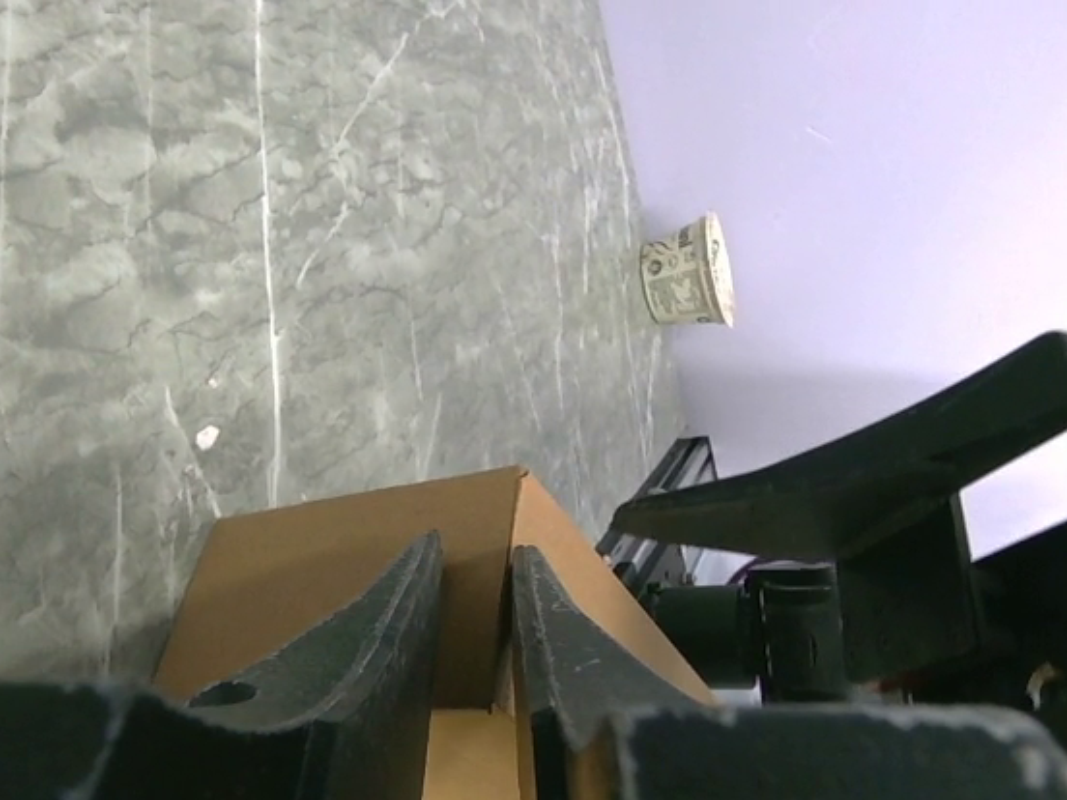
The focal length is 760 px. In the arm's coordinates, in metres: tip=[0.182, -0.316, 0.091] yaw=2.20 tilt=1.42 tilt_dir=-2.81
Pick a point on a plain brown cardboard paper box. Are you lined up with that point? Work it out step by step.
Plain brown cardboard paper box: at (281, 569)
Going straight down, the gripper lands at: (309, 576)
Gap right in the picture ≈ 0.001 m
Gap up in the picture ≈ 0.003 m
Picture right, in the arm's axes = (cos(yaw), sin(yaw)) = (cos(2.20), sin(2.20)) = (-0.589, 0.808)
Picture up, in the arm's axes = (-sin(yaw), cos(yaw)) = (-0.808, -0.589)
Move = gap right × picture right + gap up × picture up = 0.001 × (-0.589, 0.808) + 0.003 × (-0.808, -0.589) = (-0.003, -0.001) m
New position = tip + move = (0.182, -0.316) + (-0.003, -0.001) = (0.179, -0.317) m
Length of the move = √((-0.003)² + (-0.001)²) = 0.003 m
Lined up (within 0.02 m)? 0.003 < 0.02, so yes
